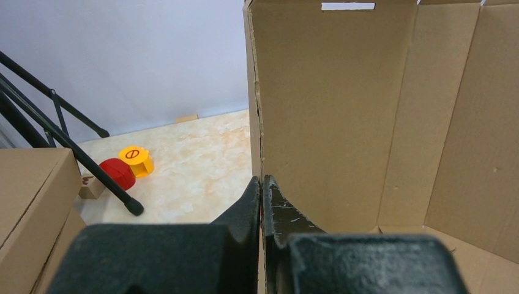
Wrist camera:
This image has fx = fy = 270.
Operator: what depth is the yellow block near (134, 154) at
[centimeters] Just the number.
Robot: 46.3
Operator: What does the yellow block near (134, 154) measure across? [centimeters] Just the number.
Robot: 4.0
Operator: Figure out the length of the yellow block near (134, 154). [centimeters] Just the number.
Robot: 6.5
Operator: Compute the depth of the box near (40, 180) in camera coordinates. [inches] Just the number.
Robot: 11.3
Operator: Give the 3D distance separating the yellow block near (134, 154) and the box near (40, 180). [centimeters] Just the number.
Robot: 17.7
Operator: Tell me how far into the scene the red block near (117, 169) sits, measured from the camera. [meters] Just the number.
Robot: 0.434
